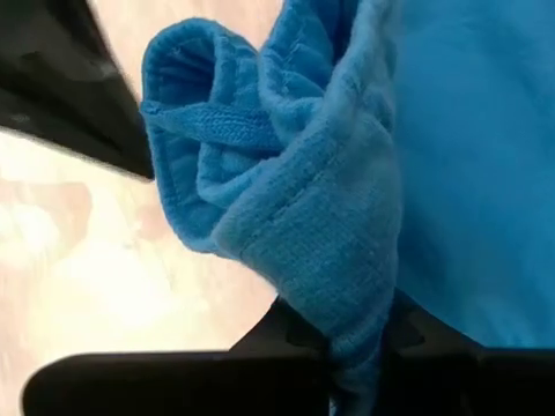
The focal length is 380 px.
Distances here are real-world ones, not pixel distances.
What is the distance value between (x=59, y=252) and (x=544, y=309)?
10.51 inches

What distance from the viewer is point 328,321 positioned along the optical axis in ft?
0.223

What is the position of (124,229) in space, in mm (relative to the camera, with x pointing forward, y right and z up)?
(225, -90, -13)

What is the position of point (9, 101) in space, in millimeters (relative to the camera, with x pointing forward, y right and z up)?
(117, -81, 33)

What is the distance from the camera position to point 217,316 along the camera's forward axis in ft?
0.627

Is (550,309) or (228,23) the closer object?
(550,309)

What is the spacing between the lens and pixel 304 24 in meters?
0.097

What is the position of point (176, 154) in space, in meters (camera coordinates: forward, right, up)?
(0.114, -0.030, 0.016)

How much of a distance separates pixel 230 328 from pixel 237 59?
0.132 m

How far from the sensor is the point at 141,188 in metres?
0.220

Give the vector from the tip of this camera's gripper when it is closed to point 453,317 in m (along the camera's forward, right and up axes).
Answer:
(0.032, 0.052, -0.023)

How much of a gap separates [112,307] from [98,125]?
0.449 feet

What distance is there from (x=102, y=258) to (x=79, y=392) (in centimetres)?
21.4

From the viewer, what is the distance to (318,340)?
0.062 m

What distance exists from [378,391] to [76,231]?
231 mm

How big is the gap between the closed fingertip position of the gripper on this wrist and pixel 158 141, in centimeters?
6.4

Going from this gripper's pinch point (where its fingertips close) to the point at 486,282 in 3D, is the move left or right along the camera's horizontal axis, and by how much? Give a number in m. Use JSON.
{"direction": "right", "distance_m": 0.063}

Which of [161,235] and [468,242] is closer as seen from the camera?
[468,242]

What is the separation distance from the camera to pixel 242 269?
7.36 inches

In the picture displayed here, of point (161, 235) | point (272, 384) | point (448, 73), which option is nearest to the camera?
point (272, 384)

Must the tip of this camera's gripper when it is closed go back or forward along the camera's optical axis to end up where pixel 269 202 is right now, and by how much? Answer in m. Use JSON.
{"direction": "back", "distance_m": 0.033}

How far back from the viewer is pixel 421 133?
149 millimetres

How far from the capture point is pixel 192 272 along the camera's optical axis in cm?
20.0

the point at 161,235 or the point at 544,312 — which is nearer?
the point at 544,312

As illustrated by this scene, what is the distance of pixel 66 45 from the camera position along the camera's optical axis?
0.113 meters

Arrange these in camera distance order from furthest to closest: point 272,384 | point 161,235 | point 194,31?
point 161,235 > point 194,31 > point 272,384

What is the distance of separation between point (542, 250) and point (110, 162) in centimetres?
15.6
